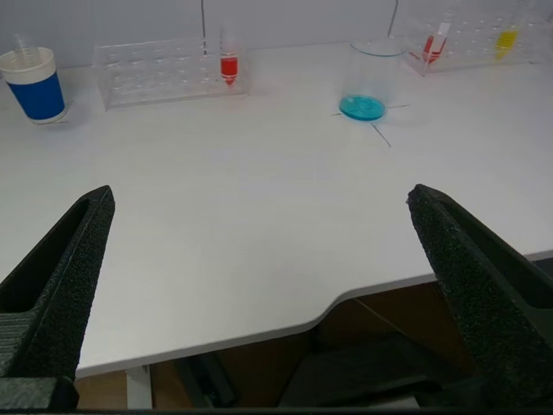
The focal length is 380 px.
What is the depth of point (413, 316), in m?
1.064
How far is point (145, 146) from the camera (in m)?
0.544
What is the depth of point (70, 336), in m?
0.087
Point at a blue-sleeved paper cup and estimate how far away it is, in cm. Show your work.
Location: (32, 82)
Edges: (12, 91), (58, 80)
Apparent size = √((58 - 12)² + (91 - 80)²) = 47 px
Actual size ≈ 6.6 cm
Distance from the camera = focal length × actual size / apparent size = 380 × 6.6 / 47 = 53.4 cm
